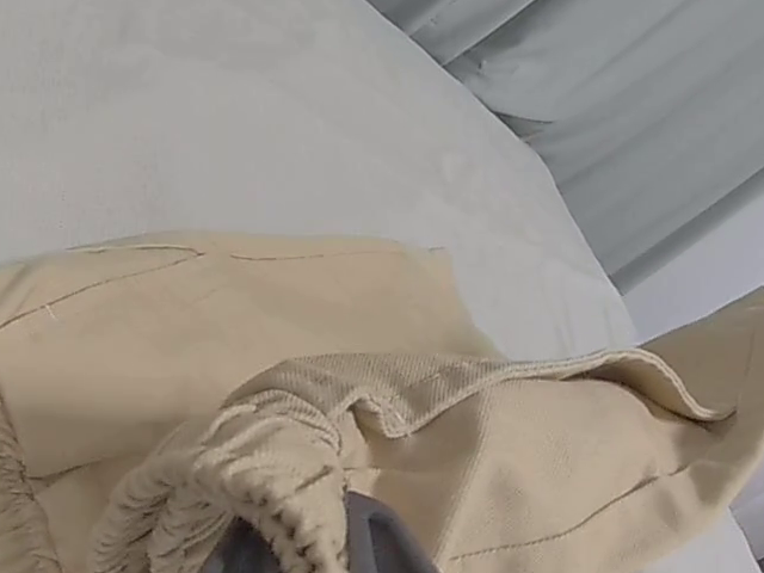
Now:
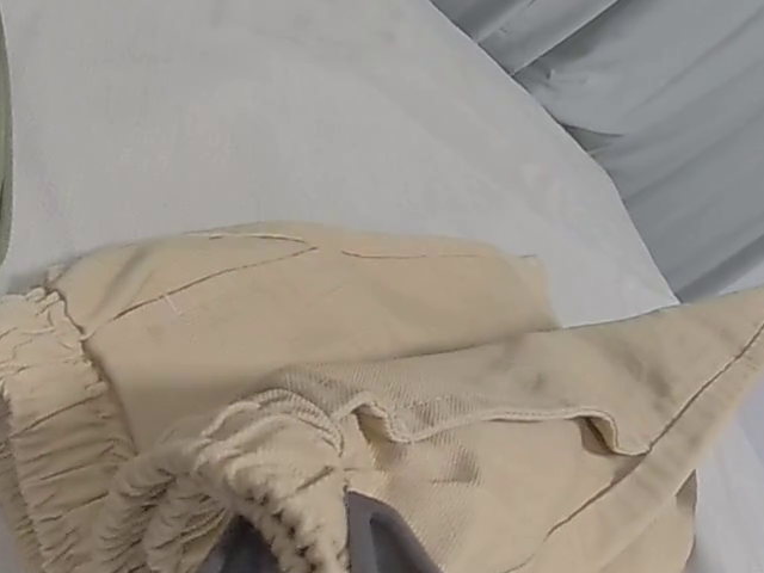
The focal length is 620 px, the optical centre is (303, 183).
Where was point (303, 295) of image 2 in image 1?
[179, 300]
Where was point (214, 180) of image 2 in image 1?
[108, 195]
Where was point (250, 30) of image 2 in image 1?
[156, 45]
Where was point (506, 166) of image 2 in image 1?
[425, 159]
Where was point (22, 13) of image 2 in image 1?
out of view
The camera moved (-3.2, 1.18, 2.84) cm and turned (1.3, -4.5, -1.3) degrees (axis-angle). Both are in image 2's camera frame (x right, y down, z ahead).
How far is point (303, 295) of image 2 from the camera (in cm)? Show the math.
Match in image 1: (179, 300)
Lens distortion: small
With the camera's turn undone = (179, 300) rotated by (-1.3, 4.5, 1.3) degrees = (226, 311)
Parallax in x = 226 - 303 = -77 px
Pixels from centre = 226 - 303 = -77 px
Depth = (focal length * move right - pixels from centre * move ahead) / parallax = (620 * (-3.2) - (-77) * 2.84) / (-77) = (-1984 - (-218.68)) / (-77) = -1765.32 / (-77) = 22.9 cm
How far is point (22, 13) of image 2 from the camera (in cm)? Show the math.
Match in image 1: out of view, so can't triangulate
Depth by eye ≈ 24.0 cm
